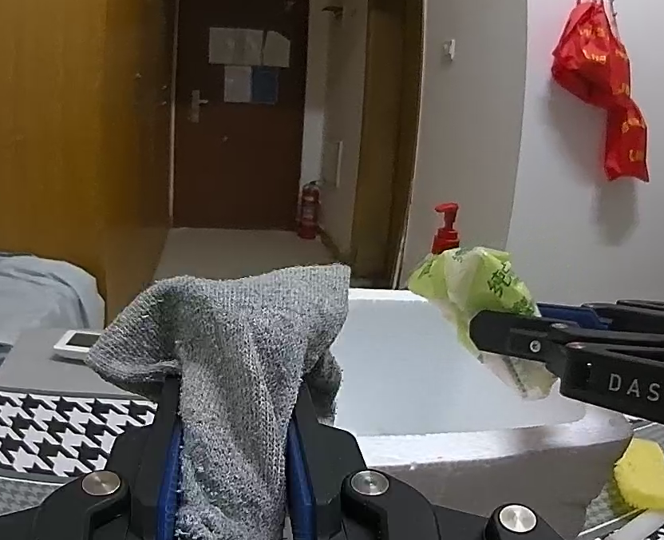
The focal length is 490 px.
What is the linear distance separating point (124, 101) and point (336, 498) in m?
1.812

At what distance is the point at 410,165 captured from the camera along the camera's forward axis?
2.327 metres

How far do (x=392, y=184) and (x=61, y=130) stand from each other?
81.86 inches

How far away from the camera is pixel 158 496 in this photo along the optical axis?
0.072 metres

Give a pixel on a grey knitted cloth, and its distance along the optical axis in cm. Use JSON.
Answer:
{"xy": [237, 385], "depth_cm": 9.9}

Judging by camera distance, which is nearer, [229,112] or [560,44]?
[560,44]

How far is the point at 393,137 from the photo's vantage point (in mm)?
2883

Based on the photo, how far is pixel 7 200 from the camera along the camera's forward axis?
4.068 ft

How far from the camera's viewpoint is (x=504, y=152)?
5.089ft

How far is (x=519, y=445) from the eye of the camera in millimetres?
182

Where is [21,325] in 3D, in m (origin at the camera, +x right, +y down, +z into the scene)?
(-0.726, 0.137, 0.992)

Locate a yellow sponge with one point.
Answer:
[644,473]

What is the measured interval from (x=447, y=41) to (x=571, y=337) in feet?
6.516

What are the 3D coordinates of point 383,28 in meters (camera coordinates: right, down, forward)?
(0.359, -1.420, 2.678)

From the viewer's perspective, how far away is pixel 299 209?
156.47 inches

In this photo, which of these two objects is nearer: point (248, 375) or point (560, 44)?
point (248, 375)

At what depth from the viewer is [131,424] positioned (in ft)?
1.319

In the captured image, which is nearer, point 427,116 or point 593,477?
point 593,477

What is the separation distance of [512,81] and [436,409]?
1422 mm
